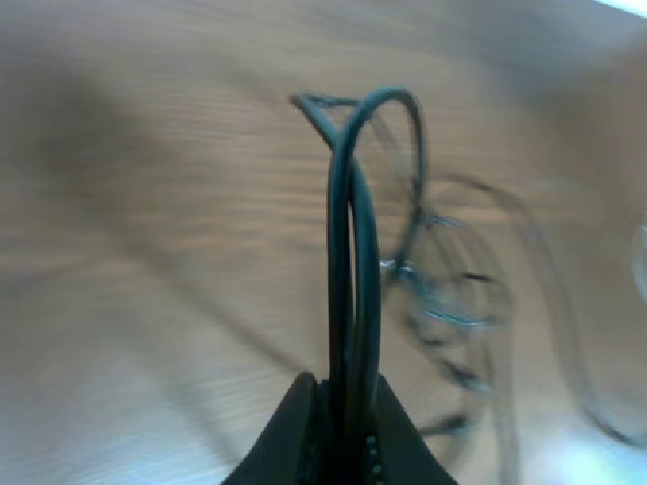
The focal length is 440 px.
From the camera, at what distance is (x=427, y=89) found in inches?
17.05

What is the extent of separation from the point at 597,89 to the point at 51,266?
0.679 metres

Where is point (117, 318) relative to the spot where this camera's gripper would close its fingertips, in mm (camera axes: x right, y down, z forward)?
(-124, 11, 166)

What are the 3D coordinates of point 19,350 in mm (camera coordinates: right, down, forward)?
(-161, 58, 237)

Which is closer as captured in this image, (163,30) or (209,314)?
(209,314)

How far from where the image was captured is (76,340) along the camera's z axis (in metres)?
0.250

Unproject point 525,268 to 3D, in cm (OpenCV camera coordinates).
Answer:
(20.5, 2.7, 43.5)

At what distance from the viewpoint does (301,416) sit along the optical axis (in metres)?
0.073

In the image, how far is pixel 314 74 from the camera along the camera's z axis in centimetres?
37.2

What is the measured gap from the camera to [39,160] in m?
0.263

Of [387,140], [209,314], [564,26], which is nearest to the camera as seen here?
[209,314]

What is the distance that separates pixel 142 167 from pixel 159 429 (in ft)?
0.532

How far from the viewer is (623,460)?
0.435 meters

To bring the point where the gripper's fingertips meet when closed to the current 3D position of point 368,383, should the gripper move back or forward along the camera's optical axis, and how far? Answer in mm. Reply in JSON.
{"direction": "back", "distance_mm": 17}

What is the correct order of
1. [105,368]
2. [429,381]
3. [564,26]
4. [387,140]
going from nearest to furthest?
[105,368], [429,381], [387,140], [564,26]

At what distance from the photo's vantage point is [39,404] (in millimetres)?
235

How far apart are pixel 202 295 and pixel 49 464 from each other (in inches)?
4.62

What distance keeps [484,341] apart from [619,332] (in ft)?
0.713

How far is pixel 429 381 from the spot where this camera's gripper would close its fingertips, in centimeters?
28.0

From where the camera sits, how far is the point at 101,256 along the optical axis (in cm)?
26.6

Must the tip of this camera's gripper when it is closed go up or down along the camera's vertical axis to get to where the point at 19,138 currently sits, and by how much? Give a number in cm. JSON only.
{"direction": "up", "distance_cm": 9.5}

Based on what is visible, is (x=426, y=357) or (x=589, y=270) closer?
(x=426, y=357)

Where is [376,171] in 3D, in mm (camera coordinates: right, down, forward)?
(47, -61, 379)

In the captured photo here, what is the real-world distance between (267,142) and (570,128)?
414mm

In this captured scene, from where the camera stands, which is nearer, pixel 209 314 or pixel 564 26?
pixel 209 314

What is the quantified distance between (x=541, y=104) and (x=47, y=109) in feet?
1.664

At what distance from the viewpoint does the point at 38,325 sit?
24.3 centimetres
